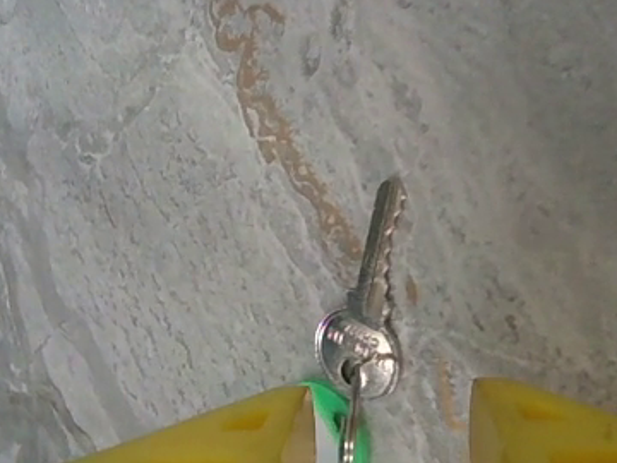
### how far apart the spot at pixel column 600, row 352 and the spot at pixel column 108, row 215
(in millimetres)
132 mm

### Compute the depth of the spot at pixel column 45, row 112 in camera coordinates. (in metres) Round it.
0.20 m

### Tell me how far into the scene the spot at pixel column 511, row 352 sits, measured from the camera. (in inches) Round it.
4 in

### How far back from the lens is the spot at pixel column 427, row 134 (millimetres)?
110 mm

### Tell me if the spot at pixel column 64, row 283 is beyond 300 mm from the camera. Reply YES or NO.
NO

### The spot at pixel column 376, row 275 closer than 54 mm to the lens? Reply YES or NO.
NO

